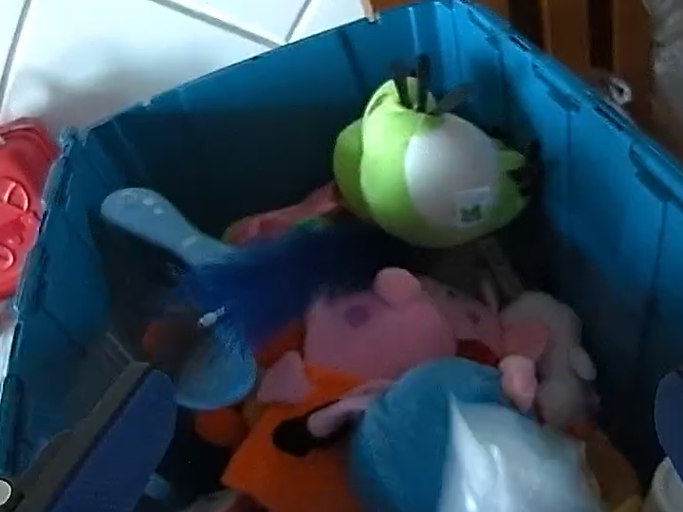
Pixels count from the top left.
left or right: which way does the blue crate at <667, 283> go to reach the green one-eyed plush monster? Left
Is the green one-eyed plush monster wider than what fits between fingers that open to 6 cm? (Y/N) Y
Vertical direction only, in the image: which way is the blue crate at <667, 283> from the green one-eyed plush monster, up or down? Down
